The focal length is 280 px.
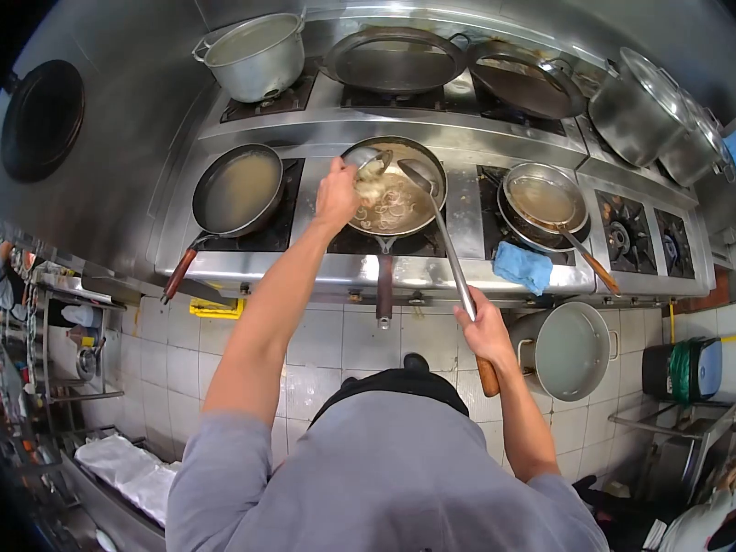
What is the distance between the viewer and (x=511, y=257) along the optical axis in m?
0.629

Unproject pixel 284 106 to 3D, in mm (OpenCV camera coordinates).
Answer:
(-255, -494, 695)

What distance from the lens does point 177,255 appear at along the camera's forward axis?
2.430 feet

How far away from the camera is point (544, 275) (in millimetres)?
625

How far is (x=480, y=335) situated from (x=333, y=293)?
1039 millimetres

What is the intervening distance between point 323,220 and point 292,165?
42.4 centimetres

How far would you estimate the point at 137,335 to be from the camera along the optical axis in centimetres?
138.8

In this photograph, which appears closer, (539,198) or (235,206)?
(539,198)

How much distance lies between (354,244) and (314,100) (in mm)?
466

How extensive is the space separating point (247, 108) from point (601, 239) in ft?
3.975

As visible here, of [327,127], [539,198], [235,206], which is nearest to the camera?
[539,198]

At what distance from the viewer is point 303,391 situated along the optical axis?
1.342 metres

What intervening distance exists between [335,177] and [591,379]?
40.89 inches

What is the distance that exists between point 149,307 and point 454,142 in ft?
6.179

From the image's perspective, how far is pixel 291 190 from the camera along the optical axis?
75.1 cm

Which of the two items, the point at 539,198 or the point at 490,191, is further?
the point at 490,191

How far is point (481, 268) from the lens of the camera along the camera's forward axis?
0.684 meters

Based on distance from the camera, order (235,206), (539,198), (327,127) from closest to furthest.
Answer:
(539,198)
(235,206)
(327,127)

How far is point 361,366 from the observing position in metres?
1.339

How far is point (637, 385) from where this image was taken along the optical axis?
1134 millimetres

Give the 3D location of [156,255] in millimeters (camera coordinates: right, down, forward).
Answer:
(-696, -67, 732)

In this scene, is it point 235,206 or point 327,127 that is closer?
point 235,206

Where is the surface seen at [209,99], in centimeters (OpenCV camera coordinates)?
(-68.1, -73.2, 87.6)
